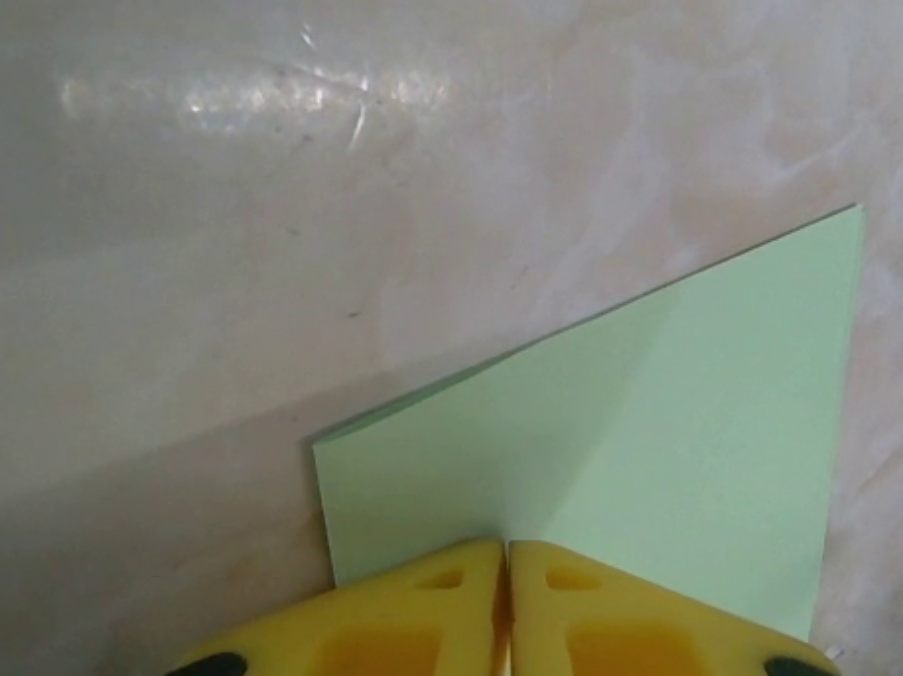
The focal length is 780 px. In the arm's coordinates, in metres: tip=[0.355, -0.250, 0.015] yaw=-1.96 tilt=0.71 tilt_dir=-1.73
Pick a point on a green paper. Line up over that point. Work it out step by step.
Green paper: at (659, 436)
Where the gripper would land: (498, 574)
Error right in the picture ≈ 0.027 m
Error up in the picture ≈ 0.010 m
Picture right, in the arm's axes = (cos(yaw), sin(yaw)) = (cos(-1.96), sin(-1.96)) = (-0.379, -0.925)
Picture up, in the arm's axes = (-sin(yaw), cos(yaw)) = (0.925, -0.379)
Move = error right × picture right + error up × picture up = 0.027 × (-0.379, -0.925) + 0.010 × (0.925, -0.379) = (-0.001, -0.029) m
Goal = tip + move = (0.355, -0.250) + (-0.001, -0.029) = (0.354, -0.279) m
Length of the move = √((-0.001)² + (-0.029)²) = 0.029 m
Lined up already (within 0.02 m)? 0.029 ≥ 0.02, so no
